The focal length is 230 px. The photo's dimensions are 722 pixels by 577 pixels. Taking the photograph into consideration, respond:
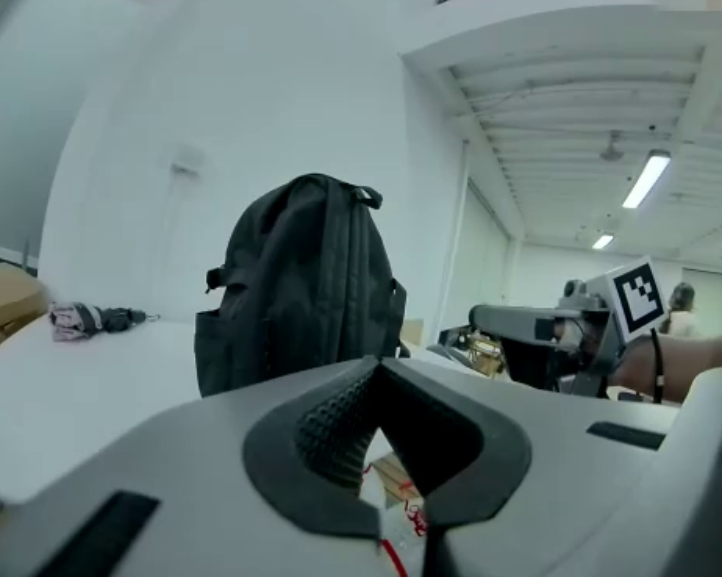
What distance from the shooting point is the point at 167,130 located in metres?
0.51

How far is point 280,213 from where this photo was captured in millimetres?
304

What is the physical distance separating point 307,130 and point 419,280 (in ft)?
4.37

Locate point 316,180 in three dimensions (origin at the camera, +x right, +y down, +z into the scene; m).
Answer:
(-0.065, -0.152, 0.309)

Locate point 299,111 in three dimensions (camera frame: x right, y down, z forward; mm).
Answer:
(-268, -718, 793)

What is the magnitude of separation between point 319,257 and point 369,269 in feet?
0.32

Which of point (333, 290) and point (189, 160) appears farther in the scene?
point (189, 160)

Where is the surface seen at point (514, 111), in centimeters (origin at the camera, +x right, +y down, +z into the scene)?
(141.8, -158.3, 152.7)

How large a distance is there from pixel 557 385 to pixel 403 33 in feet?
6.00

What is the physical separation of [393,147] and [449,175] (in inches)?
34.57

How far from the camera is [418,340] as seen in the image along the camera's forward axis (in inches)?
74.60

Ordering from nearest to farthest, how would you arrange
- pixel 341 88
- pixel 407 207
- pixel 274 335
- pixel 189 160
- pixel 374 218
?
pixel 274 335 → pixel 189 160 → pixel 341 88 → pixel 374 218 → pixel 407 207

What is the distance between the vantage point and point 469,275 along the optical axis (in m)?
3.10

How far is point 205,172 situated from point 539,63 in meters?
2.17

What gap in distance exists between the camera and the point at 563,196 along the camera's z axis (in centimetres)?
269.6

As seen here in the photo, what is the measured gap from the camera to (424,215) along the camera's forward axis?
1.67 meters

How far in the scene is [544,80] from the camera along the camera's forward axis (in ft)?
3.48

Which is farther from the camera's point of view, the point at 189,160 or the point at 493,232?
the point at 493,232

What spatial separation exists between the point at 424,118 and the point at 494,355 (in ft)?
8.59

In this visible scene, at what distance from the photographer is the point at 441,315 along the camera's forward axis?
2169 mm

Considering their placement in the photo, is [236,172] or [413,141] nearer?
[236,172]

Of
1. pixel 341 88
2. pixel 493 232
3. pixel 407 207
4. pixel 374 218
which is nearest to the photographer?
pixel 341 88

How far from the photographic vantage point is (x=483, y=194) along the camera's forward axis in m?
3.02
